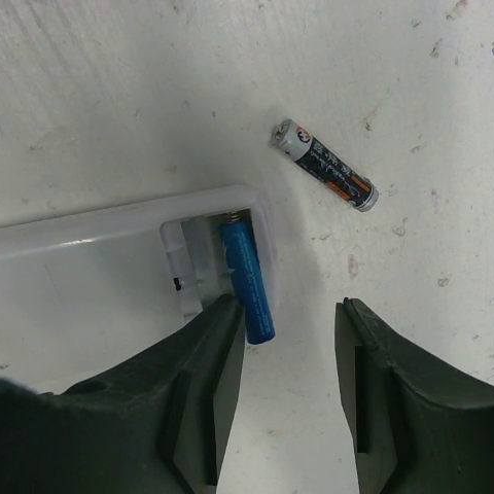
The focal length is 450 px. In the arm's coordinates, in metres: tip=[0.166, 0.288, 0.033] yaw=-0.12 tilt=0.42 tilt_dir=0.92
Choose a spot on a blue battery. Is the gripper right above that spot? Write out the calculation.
Blue battery: at (241, 256)
Spot straight below the gripper: (278, 272)
Offset right in the image ≈ -0.015 m
Offset up in the image ≈ 0.015 m
Image right, in the arm's axes = (cos(yaw), sin(yaw)) = (cos(-0.12), sin(-0.12)) = (0.993, -0.120)
Image up, in the arm's axes = (-sin(yaw), cos(yaw)) = (0.120, 0.993)
Move = offset right × image right + offset up × image up = -0.015 × (0.993, -0.120) + 0.015 × (0.120, 0.993) = (-0.013, 0.017) m
Goal = tip + move = (0.166, 0.288) + (-0.013, 0.017) = (0.153, 0.305) m
Distance to move = √((-0.013)² + 0.017²) = 0.021 m
Lined up (within 0.02 m)? 0.021 ≥ 0.02, so no
